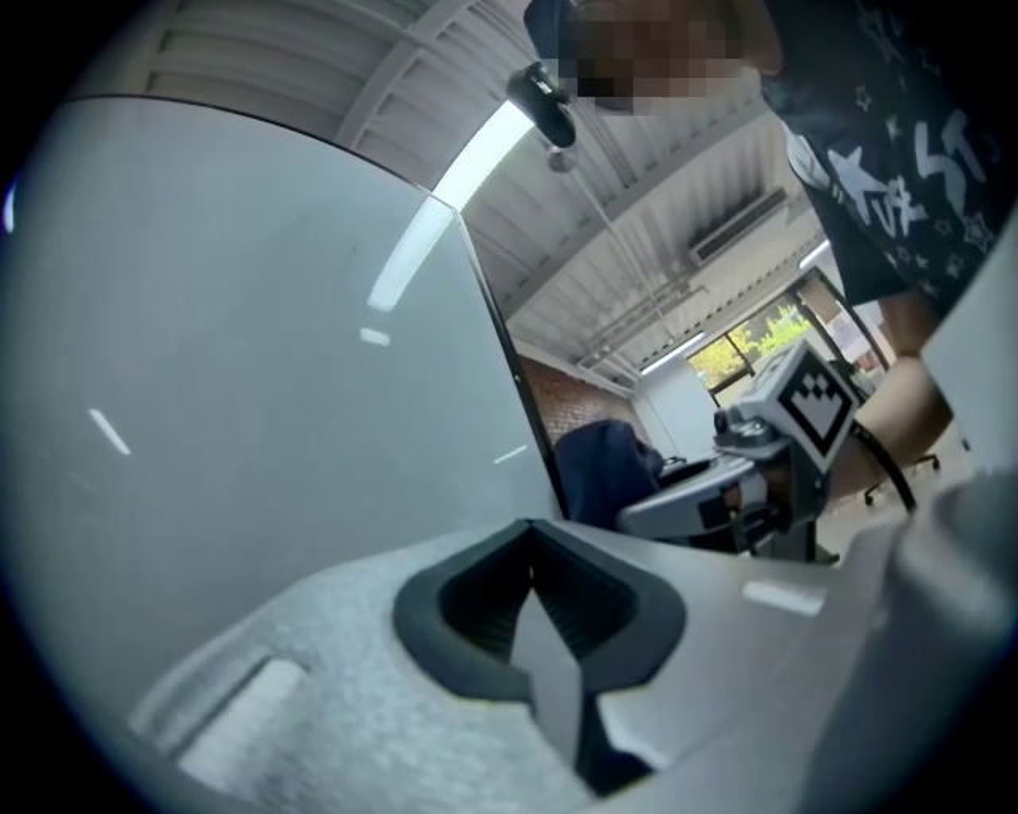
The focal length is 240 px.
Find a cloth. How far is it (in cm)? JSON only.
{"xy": [605, 469], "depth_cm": 15.9}
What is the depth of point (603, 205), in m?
1.513
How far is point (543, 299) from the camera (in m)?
2.216
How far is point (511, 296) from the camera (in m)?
2.108
